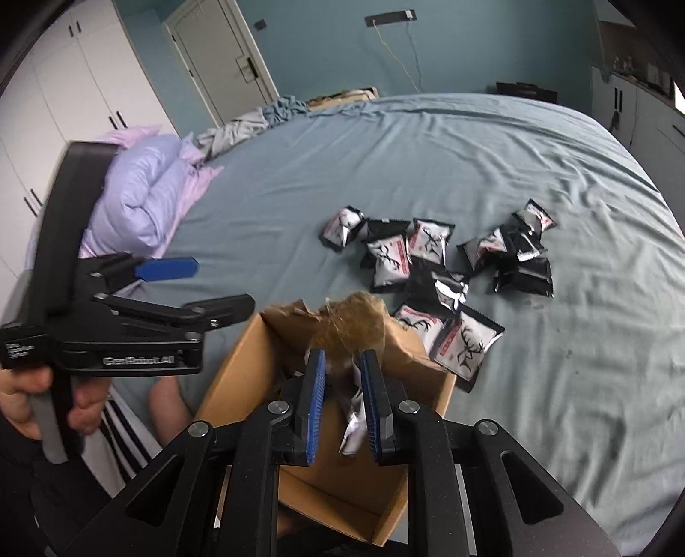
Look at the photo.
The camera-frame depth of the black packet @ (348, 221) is 15 inches.
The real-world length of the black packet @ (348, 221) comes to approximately 3 inches.
